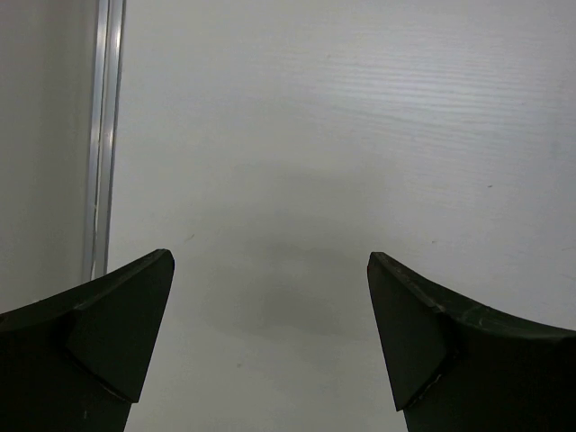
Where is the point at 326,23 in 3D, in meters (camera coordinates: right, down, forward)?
(0.036, -0.158, 0.283)

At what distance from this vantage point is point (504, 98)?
265mm

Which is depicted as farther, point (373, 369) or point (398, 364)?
point (373, 369)

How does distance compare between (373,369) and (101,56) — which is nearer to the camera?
(373,369)

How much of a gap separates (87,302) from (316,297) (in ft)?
0.835

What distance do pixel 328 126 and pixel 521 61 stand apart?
0.487 feet

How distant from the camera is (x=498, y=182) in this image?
27.6 cm

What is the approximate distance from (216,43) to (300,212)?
16.4 cm

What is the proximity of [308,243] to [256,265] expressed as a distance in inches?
2.10

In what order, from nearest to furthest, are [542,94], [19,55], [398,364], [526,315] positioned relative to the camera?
[398,364]
[542,94]
[526,315]
[19,55]

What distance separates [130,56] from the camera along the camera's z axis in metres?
0.325

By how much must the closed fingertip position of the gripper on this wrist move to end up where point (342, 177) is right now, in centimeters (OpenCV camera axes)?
(5.7, -5.2, 15.2)

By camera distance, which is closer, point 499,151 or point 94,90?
point 499,151

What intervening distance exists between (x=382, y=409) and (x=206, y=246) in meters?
0.226

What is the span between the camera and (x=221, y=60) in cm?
30.7

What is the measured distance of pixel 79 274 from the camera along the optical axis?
0.414 meters

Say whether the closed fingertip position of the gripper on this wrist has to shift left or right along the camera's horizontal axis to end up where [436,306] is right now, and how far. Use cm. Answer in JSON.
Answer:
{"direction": "right", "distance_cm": 4.3}

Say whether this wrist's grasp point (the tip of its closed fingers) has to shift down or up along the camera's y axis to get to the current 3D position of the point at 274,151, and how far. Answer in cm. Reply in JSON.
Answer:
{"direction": "up", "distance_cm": 7.6}

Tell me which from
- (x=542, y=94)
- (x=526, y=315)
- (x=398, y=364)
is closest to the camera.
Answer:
(x=398, y=364)

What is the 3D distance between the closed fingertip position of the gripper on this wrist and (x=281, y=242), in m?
0.173

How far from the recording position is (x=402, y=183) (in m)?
0.291

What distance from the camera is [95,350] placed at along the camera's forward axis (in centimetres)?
9.1

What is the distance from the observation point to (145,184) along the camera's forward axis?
343 millimetres

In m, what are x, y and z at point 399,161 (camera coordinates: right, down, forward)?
(0.097, -0.047, 0.289)

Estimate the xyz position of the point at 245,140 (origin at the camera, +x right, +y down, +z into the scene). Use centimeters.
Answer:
(-3.2, -7.0, 31.4)

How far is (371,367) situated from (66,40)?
43.2 cm

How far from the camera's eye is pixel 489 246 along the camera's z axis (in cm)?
28.6
